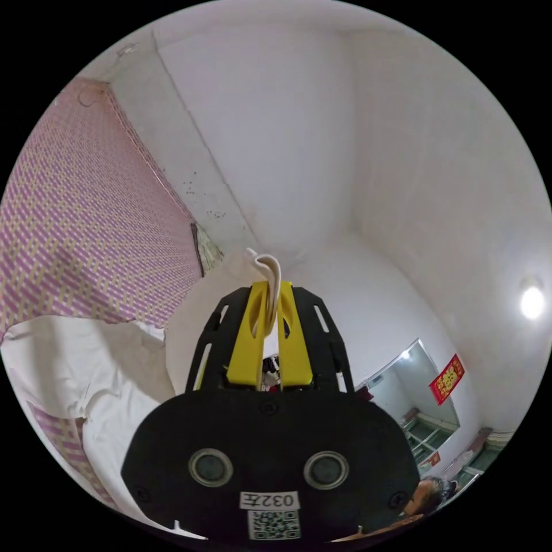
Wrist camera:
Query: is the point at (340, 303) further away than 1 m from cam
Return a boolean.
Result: true
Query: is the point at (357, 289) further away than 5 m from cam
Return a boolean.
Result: false
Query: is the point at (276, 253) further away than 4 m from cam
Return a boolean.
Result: false
